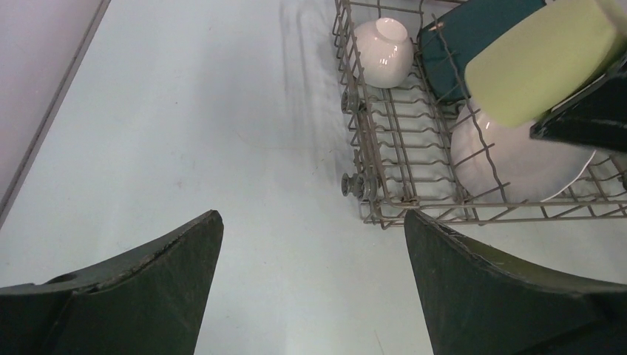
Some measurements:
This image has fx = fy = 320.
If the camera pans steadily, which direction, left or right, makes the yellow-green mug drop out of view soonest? Left
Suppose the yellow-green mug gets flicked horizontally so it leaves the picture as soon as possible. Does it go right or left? Right
